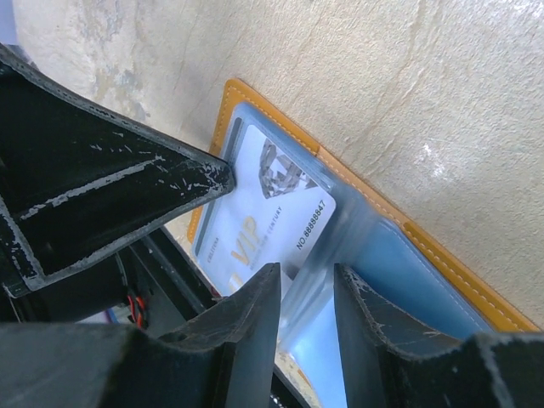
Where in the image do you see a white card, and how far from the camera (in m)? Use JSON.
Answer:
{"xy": [271, 217], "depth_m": 0.161}

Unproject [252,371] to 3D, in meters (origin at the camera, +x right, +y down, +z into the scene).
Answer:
(-0.004, 0.034, 0.075)

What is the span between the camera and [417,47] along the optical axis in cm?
10.7

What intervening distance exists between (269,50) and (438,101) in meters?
0.07

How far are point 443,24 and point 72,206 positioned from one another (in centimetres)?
12.8

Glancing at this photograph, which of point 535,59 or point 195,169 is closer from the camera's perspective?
point 535,59

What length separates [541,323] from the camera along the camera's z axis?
99 millimetres

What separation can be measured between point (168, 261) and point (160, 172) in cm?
13.1

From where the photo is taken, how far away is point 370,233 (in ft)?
0.43

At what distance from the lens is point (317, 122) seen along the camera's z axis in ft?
0.47

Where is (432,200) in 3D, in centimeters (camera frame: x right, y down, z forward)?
(5.2, -0.1, 11.5)

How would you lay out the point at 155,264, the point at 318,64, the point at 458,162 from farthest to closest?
the point at 155,264, the point at 318,64, the point at 458,162

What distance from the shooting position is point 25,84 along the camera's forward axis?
0.12 metres

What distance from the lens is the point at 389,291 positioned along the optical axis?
131 mm

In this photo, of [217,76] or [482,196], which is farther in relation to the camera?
[217,76]

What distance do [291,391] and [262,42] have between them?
18.0 centimetres

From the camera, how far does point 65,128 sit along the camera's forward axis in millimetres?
126

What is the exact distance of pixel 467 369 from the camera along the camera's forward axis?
3.0 cm
